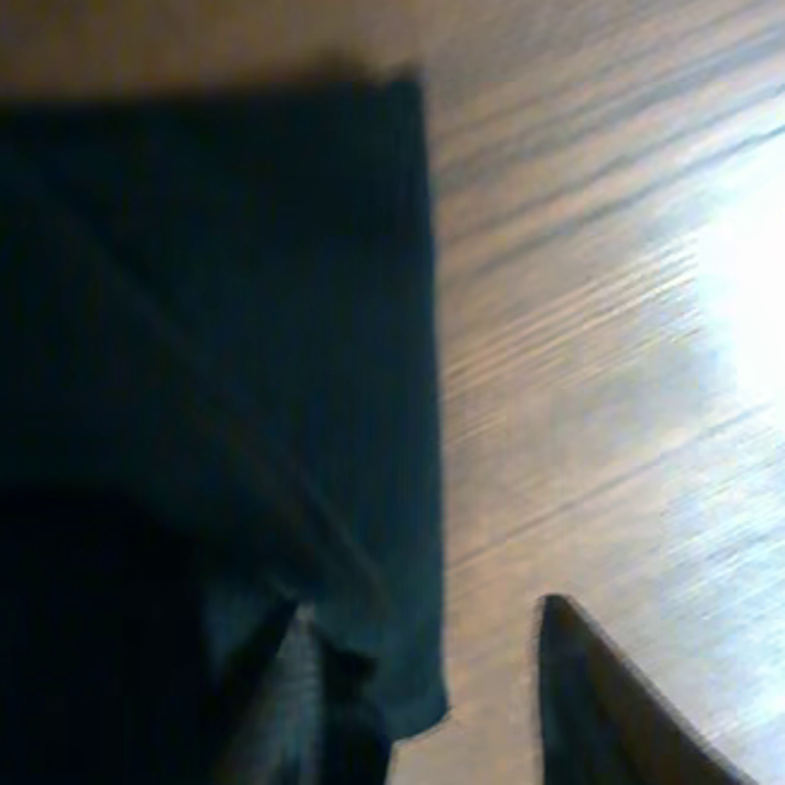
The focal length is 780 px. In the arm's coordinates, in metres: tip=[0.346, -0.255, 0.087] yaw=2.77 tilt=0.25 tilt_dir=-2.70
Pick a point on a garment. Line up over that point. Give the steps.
Garment: pixel (80, 298)
Going straight down, the gripper lands at: (361, 403)
Gap right in the picture ≈ -0.059 m
Gap up in the picture ≈ 0.027 m
Picture right, in the arm's axes = (cos(yaw), sin(yaw)) = (cos(2.77), sin(2.77)) = (-0.932, 0.363)
Picture up, in the arm's axes = (-sin(yaw), cos(yaw)) = (-0.363, -0.932)
Move = gap right · picture right + gap up · picture up = -0.059 · (-0.932, 0.363) + 0.027 · (-0.363, -0.932) = (0.045, -0.047) m
Target = tip + move = (0.346, -0.255) + (0.045, -0.047) = (0.391, -0.302) m
Distance to move = √(0.045² + (-0.047)²) = 0.065 m
Lined up before the move (within 0.02 m)? 0.065 ≥ 0.02, so no
